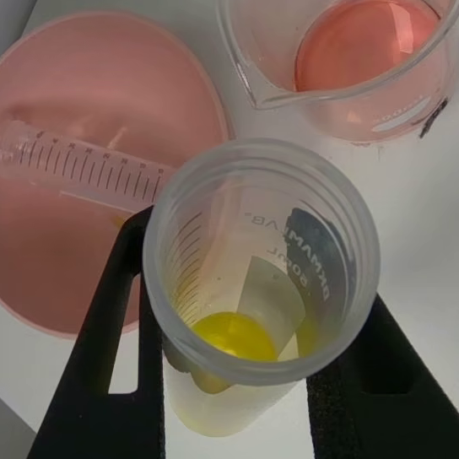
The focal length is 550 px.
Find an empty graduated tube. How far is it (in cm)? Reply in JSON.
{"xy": [83, 167], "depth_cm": 27.3}
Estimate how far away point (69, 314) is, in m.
0.271
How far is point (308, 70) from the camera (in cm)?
27.8
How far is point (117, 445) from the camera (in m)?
0.072
